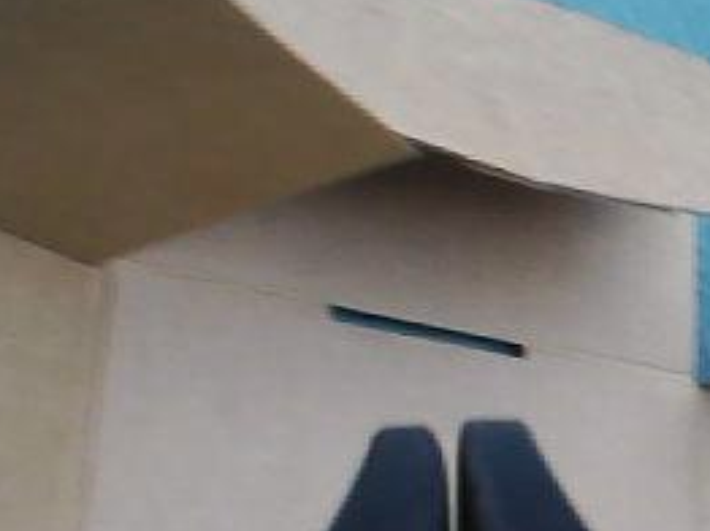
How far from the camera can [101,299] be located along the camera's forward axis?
0.319 m

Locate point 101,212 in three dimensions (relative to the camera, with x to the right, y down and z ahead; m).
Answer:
(-0.053, -0.011, 0.288)

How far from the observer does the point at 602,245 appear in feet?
1.280

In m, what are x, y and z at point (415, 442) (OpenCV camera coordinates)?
(0.005, 0.015, 0.113)

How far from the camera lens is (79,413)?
31.1 centimetres

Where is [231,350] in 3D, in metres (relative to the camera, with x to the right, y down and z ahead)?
(-0.030, 0.021, 0.330)

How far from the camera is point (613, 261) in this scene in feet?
1.281

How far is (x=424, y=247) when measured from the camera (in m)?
0.362

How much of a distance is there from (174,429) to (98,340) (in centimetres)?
2.7

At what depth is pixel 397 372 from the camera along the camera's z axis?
1.148 ft

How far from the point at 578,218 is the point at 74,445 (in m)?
0.160

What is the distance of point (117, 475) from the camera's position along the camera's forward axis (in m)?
0.312

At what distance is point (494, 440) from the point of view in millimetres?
112

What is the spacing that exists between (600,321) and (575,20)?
9.0 centimetres

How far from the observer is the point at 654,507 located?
1.238 ft
